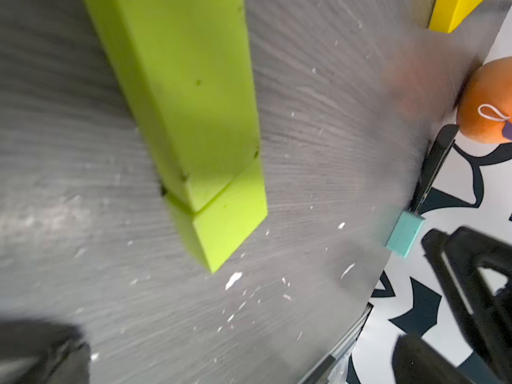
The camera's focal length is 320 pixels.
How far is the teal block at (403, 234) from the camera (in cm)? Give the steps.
True span ≈ 6.5 cm
Endpoints: (395, 253), (414, 213)
Span in the image = √((414 - 395)² + (253 - 213)²) = 44 px
Depth = focal length × true span / span in the image = 320 × 6.5 / 44 = 47.3 cm
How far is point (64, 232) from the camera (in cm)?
7.7
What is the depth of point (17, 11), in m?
0.054
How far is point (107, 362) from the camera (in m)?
0.109
